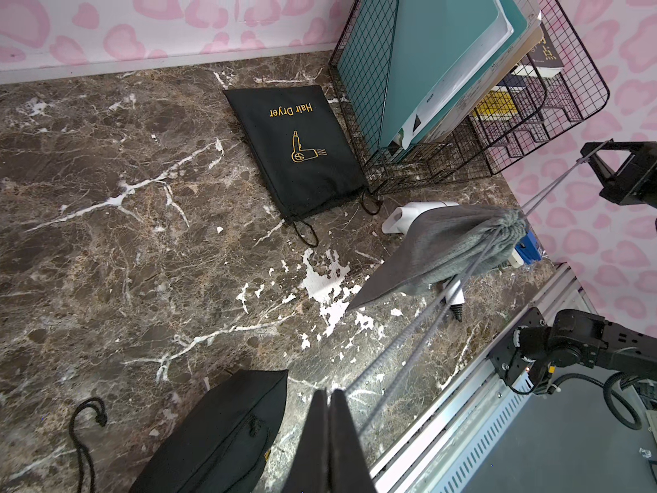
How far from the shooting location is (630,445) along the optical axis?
25.63 inches

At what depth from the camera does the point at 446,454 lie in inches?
18.75

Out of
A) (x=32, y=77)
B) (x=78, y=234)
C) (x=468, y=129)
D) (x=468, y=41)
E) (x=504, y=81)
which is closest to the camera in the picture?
(x=468, y=41)

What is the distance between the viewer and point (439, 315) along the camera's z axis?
0.537 meters

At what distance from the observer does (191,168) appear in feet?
1.460

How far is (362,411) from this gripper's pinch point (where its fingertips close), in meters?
0.404

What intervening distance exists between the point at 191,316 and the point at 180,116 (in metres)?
0.309

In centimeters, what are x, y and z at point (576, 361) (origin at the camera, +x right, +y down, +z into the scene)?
(44.1, 19.2, 49.2)

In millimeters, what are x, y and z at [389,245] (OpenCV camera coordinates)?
(121, -2, 554)

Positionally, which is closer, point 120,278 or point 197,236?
point 120,278

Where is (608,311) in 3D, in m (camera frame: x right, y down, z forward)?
(0.742, 0.161, 0.733)

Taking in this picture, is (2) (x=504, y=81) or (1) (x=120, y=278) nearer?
(1) (x=120, y=278)

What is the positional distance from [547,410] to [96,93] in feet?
3.273

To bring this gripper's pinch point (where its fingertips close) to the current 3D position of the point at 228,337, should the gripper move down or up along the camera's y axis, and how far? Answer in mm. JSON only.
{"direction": "down", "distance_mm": 73}

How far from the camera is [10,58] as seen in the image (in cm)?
38.7

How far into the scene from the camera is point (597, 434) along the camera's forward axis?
62.2 cm

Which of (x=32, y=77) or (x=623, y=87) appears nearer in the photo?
(x=32, y=77)

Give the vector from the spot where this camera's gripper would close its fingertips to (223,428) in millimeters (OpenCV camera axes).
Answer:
(-112, 133, 201)

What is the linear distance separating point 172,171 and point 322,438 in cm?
46.3

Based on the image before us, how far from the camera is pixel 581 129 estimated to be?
0.655 meters

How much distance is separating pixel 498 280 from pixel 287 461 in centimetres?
56.0

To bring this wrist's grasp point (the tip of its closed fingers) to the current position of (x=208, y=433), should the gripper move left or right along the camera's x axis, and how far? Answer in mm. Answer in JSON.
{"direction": "left", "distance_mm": 125}

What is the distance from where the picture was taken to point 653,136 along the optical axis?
22.43 inches

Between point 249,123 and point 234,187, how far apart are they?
108 mm

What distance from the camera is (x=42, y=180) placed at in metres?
0.365

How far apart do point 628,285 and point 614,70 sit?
1.533 ft

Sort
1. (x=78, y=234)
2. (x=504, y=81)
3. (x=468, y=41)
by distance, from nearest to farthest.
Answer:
(x=468, y=41) < (x=78, y=234) < (x=504, y=81)
